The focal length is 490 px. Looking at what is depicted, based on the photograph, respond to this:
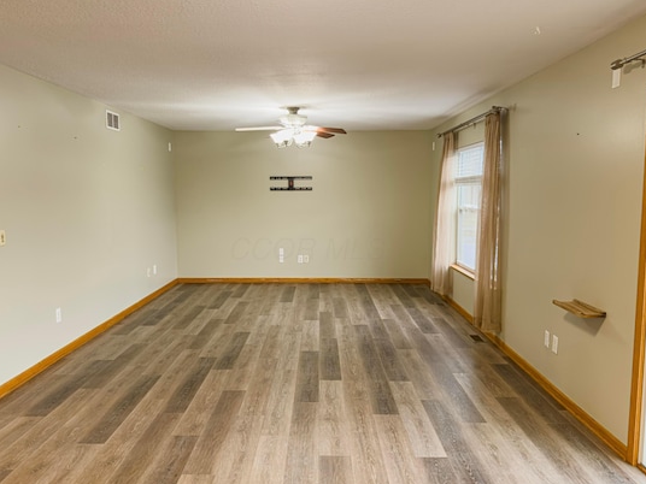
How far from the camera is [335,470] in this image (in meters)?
2.66

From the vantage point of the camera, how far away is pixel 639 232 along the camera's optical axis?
2.69m

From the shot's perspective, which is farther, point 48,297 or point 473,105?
point 473,105

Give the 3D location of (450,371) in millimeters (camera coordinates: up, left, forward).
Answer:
(-1094, -1071, 4153)

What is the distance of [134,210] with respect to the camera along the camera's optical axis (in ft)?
20.3

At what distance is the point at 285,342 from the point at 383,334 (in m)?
1.08

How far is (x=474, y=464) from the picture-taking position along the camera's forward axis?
273cm

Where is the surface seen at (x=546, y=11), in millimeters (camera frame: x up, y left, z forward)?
(1211, -1171, 2621)

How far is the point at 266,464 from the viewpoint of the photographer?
270 centimetres

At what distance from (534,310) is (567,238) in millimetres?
796

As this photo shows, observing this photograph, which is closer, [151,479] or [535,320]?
[151,479]

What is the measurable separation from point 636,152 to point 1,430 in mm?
4138

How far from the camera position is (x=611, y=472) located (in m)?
2.66

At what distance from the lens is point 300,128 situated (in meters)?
5.58

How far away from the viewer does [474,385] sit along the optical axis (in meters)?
3.85

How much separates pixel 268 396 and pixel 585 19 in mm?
3129

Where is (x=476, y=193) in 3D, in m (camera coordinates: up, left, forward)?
(0.59, -1.85, 5.99)

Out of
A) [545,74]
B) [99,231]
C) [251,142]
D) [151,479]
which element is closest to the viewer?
[151,479]

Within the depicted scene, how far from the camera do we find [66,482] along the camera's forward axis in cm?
250

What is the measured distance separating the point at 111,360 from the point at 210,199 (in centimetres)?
402

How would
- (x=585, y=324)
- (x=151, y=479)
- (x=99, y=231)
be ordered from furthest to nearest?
(x=99, y=231)
(x=585, y=324)
(x=151, y=479)

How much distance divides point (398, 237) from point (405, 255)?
12.7 inches

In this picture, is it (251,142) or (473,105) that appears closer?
(473,105)
